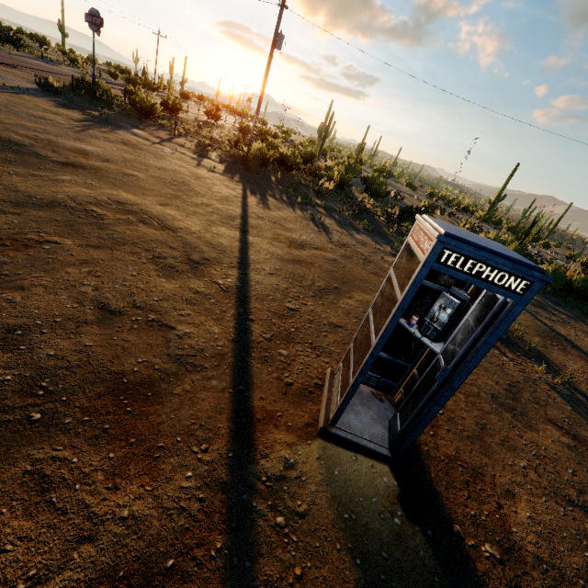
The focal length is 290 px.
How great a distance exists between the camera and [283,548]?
2.55 metres

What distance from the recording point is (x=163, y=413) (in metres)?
3.23

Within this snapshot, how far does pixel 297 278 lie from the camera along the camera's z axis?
7.30 m

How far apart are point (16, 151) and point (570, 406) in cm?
1500

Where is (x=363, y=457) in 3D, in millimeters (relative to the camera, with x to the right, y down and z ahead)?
(842, 1980, 3570)

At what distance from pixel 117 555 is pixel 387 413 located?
3267 mm

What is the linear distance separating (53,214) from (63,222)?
361 millimetres

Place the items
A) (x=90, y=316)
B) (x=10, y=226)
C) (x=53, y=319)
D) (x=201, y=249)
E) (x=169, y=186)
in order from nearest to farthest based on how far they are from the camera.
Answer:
(x=53, y=319), (x=90, y=316), (x=10, y=226), (x=201, y=249), (x=169, y=186)

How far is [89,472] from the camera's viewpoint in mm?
2555

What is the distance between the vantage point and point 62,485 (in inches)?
95.3

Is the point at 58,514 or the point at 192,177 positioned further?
the point at 192,177

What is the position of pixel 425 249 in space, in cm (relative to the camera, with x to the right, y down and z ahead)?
(123, -41, 273)

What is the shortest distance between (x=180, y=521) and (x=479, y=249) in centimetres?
339

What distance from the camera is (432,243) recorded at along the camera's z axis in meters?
2.61

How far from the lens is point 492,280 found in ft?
8.47

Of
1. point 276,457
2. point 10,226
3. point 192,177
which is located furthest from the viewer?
point 192,177

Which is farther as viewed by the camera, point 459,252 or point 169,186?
point 169,186

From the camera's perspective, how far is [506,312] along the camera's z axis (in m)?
2.67

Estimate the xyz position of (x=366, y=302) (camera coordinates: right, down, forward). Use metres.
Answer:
(1.83, 0.22, 7.47)

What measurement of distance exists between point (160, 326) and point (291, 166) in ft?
65.0

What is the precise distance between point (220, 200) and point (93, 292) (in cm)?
698

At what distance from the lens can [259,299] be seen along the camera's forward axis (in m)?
5.89

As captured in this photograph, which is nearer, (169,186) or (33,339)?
(33,339)
